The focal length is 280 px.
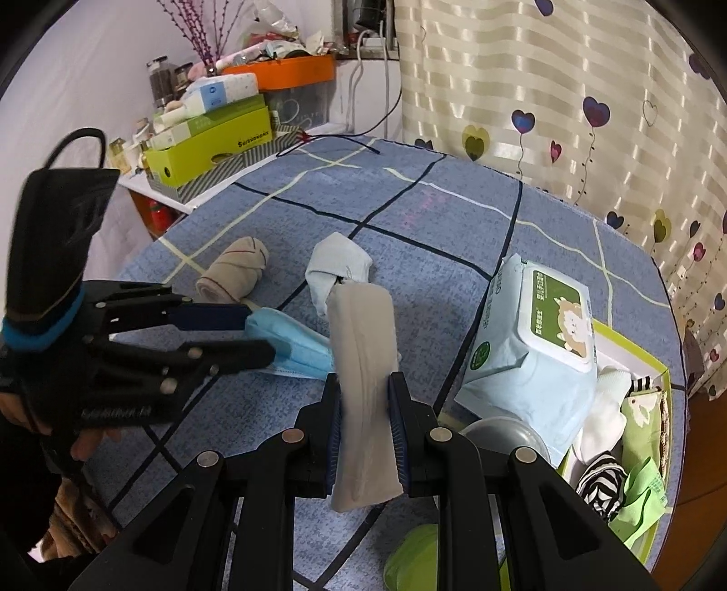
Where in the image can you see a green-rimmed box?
[632,348]

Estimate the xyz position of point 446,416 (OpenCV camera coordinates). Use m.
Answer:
(0.062, 0.080, 0.191)

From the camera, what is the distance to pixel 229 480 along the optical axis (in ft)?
0.191

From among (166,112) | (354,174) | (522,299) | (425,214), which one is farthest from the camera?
(166,112)

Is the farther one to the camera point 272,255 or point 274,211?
point 274,211

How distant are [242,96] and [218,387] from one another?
566mm

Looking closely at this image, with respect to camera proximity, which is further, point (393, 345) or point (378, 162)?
point (378, 162)

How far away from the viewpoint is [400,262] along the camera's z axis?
29.1 cm

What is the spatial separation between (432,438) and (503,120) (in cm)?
55.6

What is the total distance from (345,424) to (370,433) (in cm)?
1.1

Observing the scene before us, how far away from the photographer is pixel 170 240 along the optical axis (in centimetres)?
32.9

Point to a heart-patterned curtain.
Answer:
(568, 90)

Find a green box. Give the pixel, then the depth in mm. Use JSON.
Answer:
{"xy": [213, 146], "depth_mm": 442}

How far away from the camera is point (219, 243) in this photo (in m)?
0.321

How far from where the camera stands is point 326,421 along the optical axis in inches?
3.37

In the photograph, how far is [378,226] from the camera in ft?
1.070

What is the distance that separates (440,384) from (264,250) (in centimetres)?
20.9

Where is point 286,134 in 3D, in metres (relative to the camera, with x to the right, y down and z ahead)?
(-0.169, -0.387, 0.517)

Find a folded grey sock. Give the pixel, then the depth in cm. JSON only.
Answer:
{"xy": [361, 363], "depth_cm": 11.1}

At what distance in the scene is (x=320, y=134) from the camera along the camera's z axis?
60.2 cm

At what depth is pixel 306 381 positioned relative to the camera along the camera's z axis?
0.210 meters
